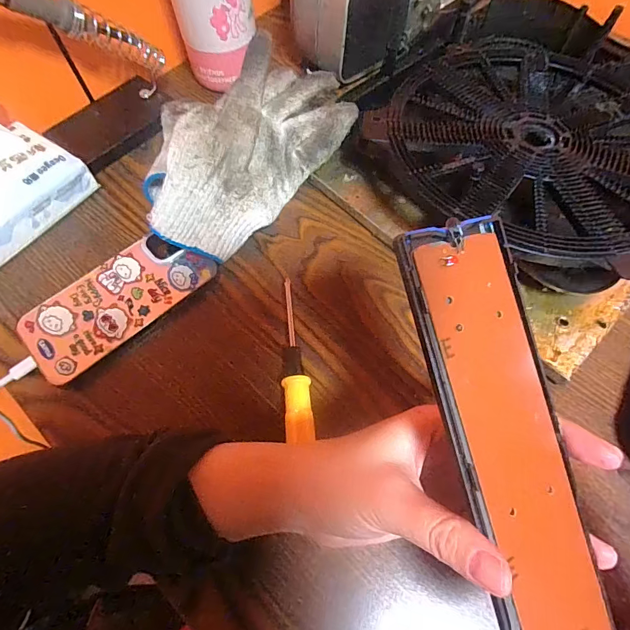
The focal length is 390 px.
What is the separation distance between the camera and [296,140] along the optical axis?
32.9 cm

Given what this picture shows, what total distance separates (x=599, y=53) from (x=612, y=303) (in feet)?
0.864

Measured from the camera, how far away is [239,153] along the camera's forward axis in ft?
1.018

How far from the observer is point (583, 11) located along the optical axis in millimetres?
385

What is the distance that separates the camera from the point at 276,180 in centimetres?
33.4

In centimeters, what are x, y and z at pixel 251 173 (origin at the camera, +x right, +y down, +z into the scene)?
(-5.3, -11.9, 33.0)

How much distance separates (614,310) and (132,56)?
45.5 centimetres

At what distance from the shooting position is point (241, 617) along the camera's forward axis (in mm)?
220

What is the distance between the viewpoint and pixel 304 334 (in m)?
0.296

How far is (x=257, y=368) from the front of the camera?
0.288 meters

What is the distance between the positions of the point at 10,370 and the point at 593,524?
402 mm

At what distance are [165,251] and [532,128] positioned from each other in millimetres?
309

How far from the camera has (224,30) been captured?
35.3cm

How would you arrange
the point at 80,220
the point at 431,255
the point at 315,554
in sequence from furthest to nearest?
the point at 80,220
the point at 315,554
the point at 431,255

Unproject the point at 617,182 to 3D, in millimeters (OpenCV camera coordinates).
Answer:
(220, -96, 285)

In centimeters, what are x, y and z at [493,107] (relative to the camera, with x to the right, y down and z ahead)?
(14.7, -17.1, 32.3)

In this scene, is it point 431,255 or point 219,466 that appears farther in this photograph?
point 219,466

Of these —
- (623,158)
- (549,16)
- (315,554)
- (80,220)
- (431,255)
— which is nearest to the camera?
(431,255)

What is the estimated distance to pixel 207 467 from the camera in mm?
200

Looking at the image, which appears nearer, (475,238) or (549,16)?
(475,238)

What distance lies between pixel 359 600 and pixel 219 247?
0.254m

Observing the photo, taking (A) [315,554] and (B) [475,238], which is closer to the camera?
(B) [475,238]

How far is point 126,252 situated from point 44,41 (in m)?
0.191
